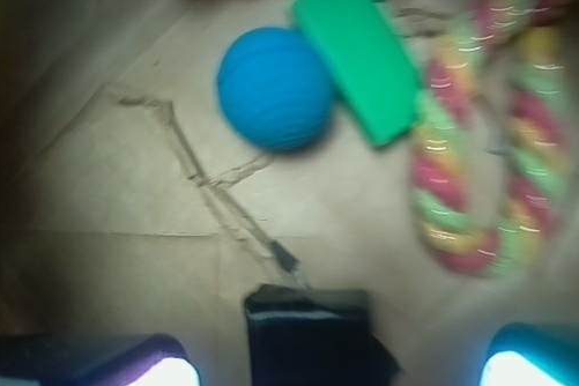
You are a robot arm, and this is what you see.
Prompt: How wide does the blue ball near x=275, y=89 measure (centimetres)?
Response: 3.9 cm

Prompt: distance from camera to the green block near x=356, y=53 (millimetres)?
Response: 140 mm

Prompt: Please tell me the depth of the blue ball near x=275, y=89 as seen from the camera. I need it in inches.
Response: 5.0 in

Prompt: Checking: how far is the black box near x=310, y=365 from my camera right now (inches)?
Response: 5.4 in

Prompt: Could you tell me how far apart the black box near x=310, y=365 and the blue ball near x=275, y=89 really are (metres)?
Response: 0.097 m

